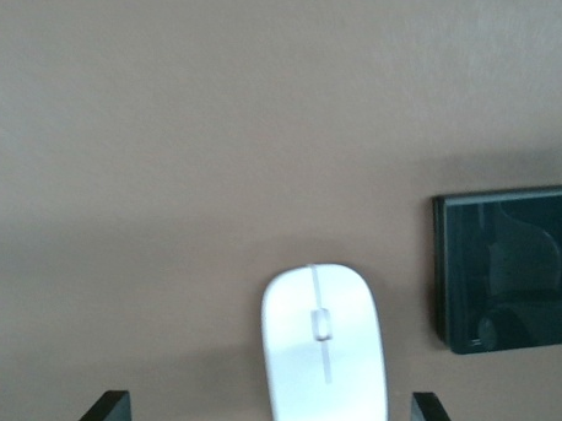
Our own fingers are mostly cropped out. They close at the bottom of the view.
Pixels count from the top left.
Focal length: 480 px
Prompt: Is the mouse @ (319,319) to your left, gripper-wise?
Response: No.

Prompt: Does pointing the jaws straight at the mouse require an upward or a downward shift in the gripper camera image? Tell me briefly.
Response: Up, in the camera frame.

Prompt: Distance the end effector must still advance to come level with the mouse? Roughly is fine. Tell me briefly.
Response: Roughly 7 cm ahead of the tips.

